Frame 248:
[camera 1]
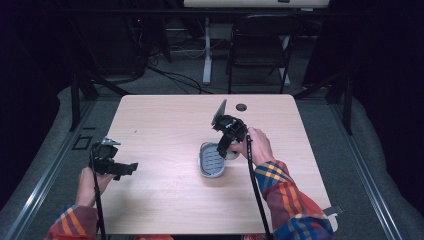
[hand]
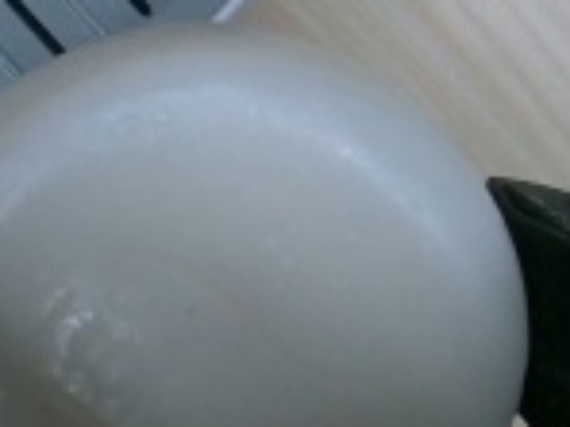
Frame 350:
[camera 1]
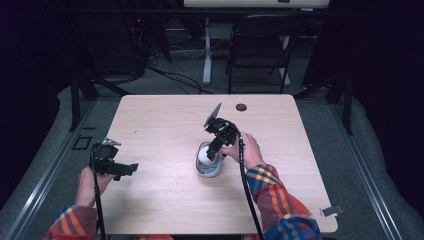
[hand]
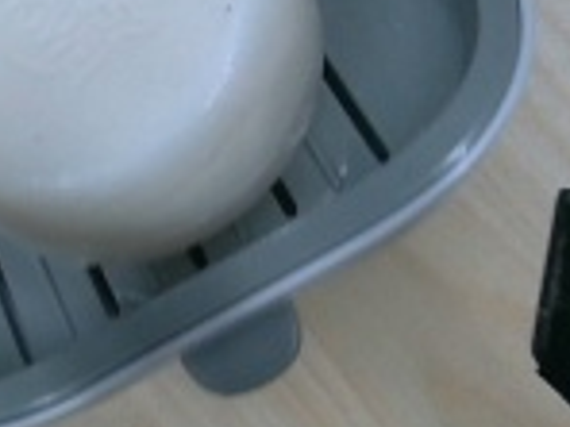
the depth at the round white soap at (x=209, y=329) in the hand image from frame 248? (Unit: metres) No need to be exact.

0.07m

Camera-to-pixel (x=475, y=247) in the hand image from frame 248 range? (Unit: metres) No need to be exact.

0.08m

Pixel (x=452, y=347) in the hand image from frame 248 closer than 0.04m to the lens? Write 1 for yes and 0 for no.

0

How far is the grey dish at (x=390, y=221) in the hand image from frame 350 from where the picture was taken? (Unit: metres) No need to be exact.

0.14m

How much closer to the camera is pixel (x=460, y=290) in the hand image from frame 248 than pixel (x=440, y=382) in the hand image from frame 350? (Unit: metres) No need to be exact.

0.12m

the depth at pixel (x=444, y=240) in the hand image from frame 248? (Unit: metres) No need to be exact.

0.08m

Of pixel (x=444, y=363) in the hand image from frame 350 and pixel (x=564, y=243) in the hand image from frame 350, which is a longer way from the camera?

Pixel (x=444, y=363) in the hand image from frame 350

